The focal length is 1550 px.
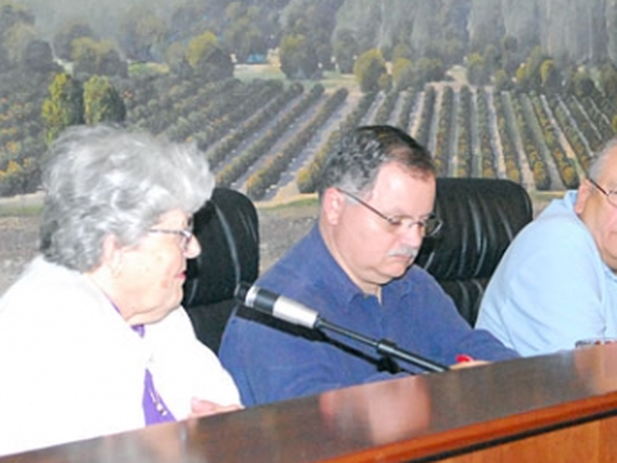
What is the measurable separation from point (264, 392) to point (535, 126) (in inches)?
86.2

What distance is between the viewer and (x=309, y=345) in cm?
243

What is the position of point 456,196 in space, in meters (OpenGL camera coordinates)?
(0.33, 0.08, -3.41)

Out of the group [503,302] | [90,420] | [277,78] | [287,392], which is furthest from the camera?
[277,78]

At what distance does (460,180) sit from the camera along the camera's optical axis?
11.5 feet

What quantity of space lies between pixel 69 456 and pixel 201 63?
2.41 metres

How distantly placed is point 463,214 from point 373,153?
0.90 meters

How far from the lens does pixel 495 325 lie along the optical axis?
2.96 meters

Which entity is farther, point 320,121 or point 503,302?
point 320,121

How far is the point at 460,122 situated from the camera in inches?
168

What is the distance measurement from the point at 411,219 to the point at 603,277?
1.83 feet

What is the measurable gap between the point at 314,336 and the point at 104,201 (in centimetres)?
58

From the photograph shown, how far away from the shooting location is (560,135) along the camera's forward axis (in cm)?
447

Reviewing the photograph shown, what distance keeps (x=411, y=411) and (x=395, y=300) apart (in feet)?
3.84

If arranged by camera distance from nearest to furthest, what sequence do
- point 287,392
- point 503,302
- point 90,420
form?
point 90,420
point 287,392
point 503,302

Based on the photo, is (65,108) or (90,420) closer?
(90,420)

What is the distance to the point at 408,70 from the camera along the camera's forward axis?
4.12 meters

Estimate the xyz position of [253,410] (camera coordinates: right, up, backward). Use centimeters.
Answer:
(-6, -18, -157)

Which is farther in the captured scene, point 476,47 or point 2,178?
point 476,47

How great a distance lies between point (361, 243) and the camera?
254 cm

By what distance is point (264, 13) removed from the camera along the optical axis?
378 cm

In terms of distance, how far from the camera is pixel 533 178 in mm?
4431

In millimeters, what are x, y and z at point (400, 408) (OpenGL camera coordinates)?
(95, -182, -1591)
